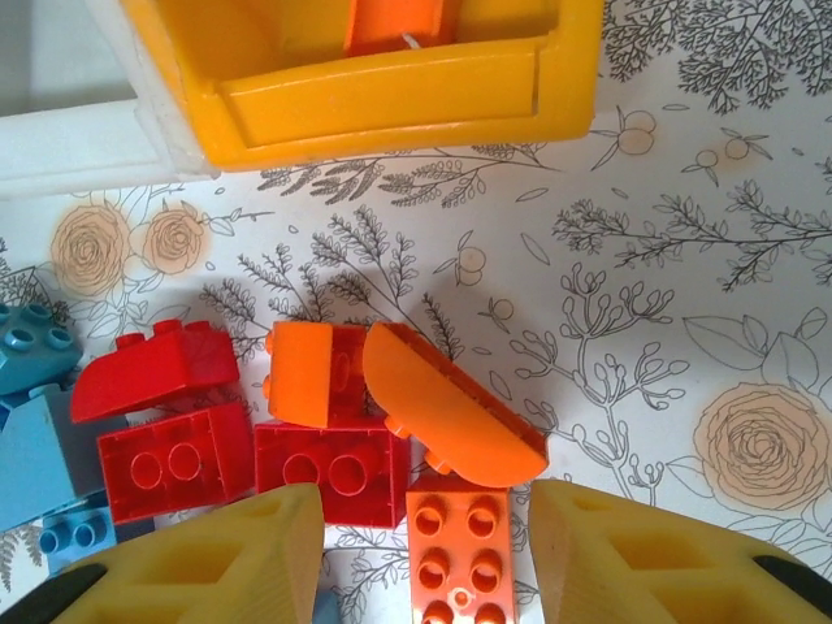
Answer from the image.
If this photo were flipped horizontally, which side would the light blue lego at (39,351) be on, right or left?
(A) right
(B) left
A
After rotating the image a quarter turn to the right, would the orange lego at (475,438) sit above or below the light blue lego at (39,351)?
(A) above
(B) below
B
